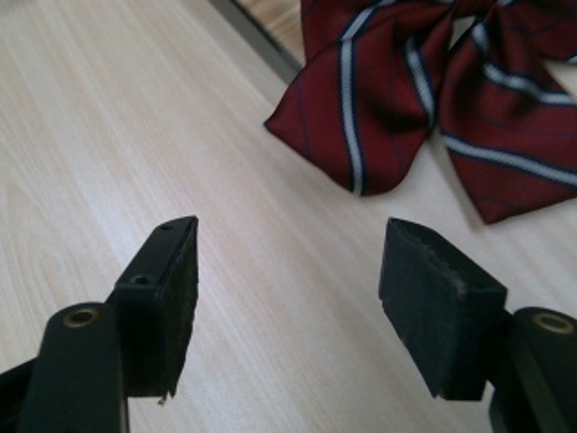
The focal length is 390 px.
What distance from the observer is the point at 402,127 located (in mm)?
173

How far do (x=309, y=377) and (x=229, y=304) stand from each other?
4.8cm

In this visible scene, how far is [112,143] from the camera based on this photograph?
212 mm

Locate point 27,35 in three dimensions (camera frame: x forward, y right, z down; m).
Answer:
(0.242, -0.172, -0.120)

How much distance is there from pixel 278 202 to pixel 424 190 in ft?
0.219

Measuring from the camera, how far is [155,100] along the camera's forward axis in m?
0.215

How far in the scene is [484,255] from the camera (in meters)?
0.173

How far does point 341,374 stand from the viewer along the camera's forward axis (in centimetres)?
16.8

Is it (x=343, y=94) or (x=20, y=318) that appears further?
(x=20, y=318)

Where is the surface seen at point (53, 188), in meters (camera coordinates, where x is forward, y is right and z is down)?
(0.210, -0.133, -0.016)

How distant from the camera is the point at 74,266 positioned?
7.73 inches

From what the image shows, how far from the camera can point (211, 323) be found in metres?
0.180

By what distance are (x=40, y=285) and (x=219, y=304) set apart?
0.100 metres

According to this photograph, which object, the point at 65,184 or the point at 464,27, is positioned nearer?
the point at 464,27

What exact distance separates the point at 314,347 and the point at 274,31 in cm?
15.8

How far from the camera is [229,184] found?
0.196m

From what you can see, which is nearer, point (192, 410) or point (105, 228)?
point (192, 410)

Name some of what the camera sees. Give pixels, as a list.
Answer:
- red tie [455, 100]
